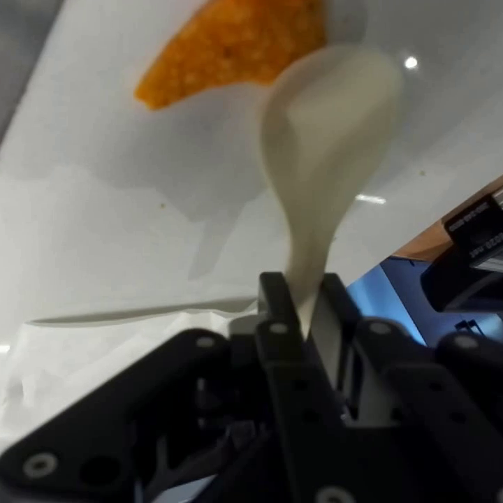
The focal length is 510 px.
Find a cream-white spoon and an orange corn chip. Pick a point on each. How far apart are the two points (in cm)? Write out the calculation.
Cream-white spoon: at (330, 119), depth ≈ 13.8 cm
Orange corn chip: at (235, 49), depth ≈ 11.6 cm
Gap in the image plane ≈ 2.9 cm
Depth gap = 13.8 - 11.6 = 2.2 cm
Straight-line distance = √(gap in the image plane² + depth gap²) = √(2.9² + 2.2²) = 3.6 cm
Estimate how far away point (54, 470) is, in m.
0.082
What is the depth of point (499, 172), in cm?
21.8
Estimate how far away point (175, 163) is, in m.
0.142
